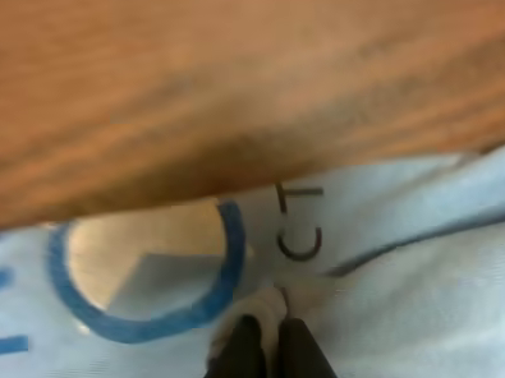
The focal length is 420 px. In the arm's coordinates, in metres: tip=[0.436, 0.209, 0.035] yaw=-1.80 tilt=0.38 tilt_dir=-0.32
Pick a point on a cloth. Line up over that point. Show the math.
Cloth: at (476, 272)
Spot straight below the gripper: (266, 300)
Offset right in the picture ≈ 0.060 m
Offset up in the picture ≈ 0.010 m
Picture right, in the arm's axes = (cos(yaw), sin(yaw)) = (cos(-1.80), sin(-1.80)) = (-0.227, -0.974)
Picture up, in the arm's axes = (-sin(yaw), cos(yaw)) = (0.974, -0.227)
Move = offset right · picture right + offset up · picture up = 0.060 · (-0.227, -0.974) + 0.010 · (0.974, -0.227) = (-0.004, -0.061) m
Target = tip + move = (0.436, 0.209) + (-0.004, -0.061) = (0.432, 0.148) m
Distance to move = √((-0.004)² + (-0.061)²) = 0.061 m
Lined up before the move (within 0.02 m)? 0.061 ≥ 0.02, so no
